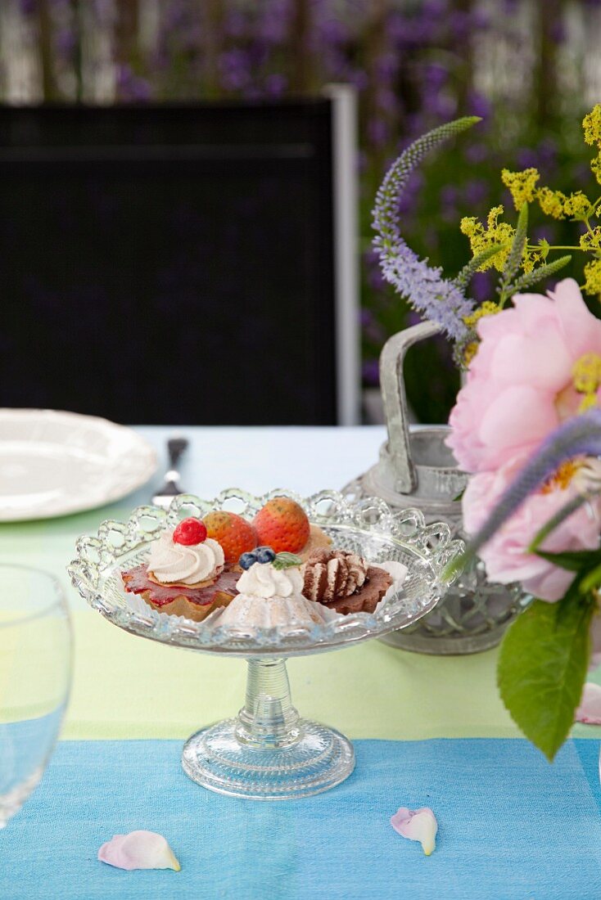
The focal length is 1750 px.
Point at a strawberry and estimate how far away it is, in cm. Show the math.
Location: (282, 524)
Edges: (264, 506), (302, 548)
Size in pixels = √((302 − 264)² + (548 − 506)²) = 57 px
Real size ≈ 3.4 cm
Depth = focal length × real size ÷ size in pixels = 1750 × 3.4 ÷ 57 = 104.4 cm
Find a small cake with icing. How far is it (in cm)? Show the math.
Location: (184, 573)
Edges: (122, 577), (236, 573)
Size in pixels = √((236 − 122)² + (577 − 573)²) = 114 px
Real size ≈ 6.6 cm
Depth = focal length × real size ÷ size in pixels = 1750 × 6.6 ÷ 114 = 101.3 cm
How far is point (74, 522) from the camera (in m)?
1.289
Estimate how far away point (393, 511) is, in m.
1.088
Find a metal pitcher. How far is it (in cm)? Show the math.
Location: (438, 501)
Edges: (386, 344), (470, 651)
Size in pixels = √((470 − 386)² + (651 − 344)²) = 318 px
Real size ≈ 19.8 cm
Depth = focal length × real size ÷ size in pixels = 1750 × 19.8 ÷ 318 = 109.0 cm
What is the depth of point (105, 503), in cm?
129.7
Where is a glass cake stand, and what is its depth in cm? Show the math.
Location: (268, 707)
Edges: (133, 633), (460, 547)
Size in pixels = √((460 − 133)² + (633 − 547)²) = 338 px
Real size ≈ 18.8 cm
Depth = focal length × real size ÷ size in pixels = 1750 × 18.8 ÷ 338 = 97.3 cm
